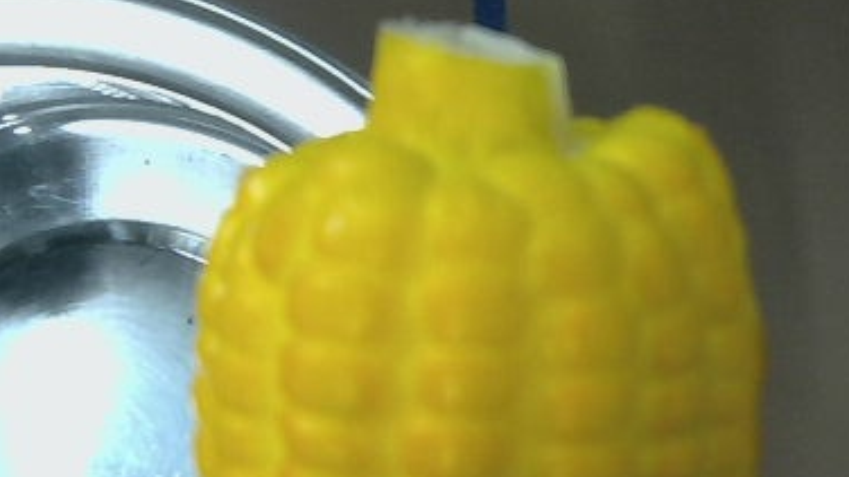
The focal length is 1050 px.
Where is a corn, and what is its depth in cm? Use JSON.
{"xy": [479, 347], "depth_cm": 10.0}
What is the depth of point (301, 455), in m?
0.104
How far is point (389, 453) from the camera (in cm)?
10.2
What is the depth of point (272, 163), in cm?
11.4
